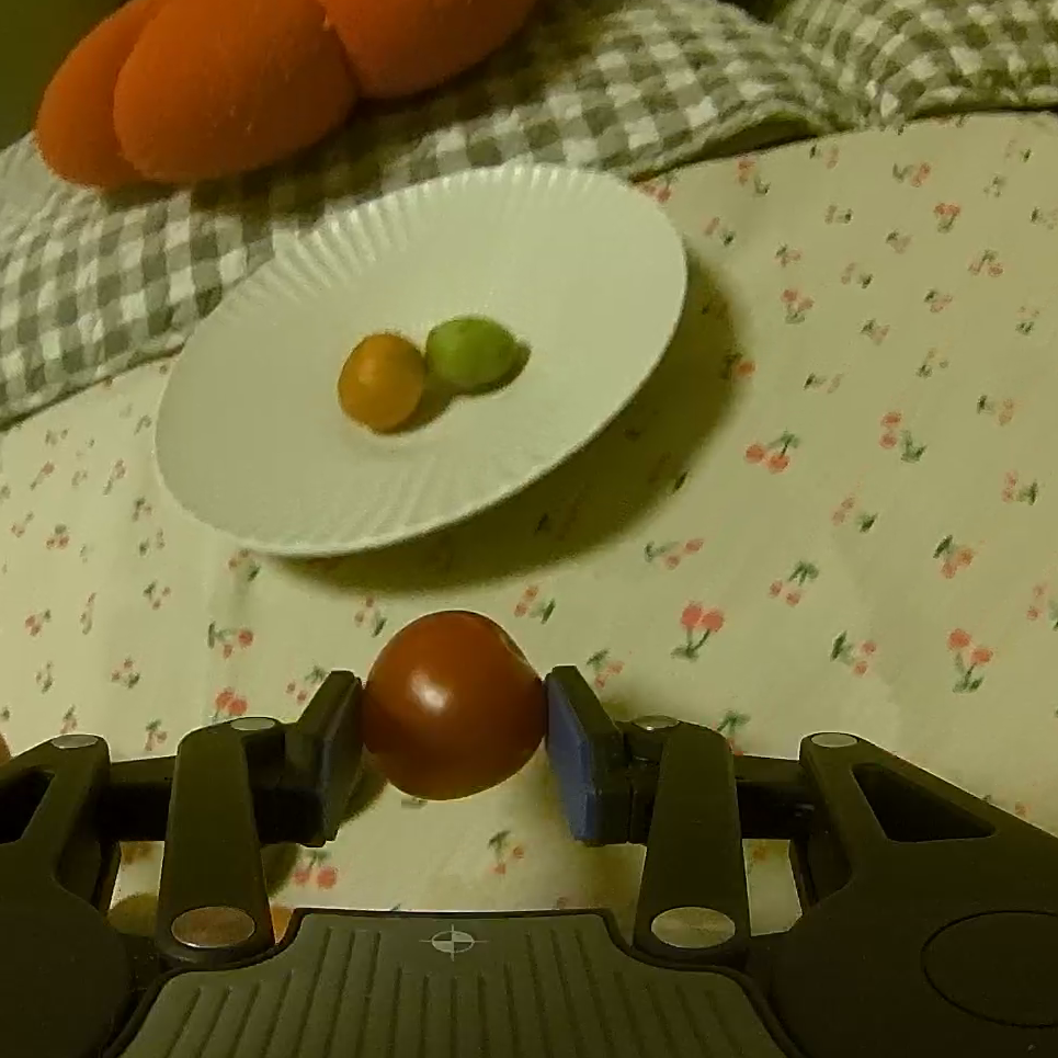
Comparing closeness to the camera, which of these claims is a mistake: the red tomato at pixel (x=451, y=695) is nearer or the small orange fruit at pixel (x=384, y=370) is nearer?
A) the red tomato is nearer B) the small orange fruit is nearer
B
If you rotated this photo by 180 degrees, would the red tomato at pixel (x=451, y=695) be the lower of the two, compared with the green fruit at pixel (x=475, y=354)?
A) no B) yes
A
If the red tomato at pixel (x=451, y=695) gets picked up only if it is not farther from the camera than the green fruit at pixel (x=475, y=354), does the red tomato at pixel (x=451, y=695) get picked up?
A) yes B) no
A
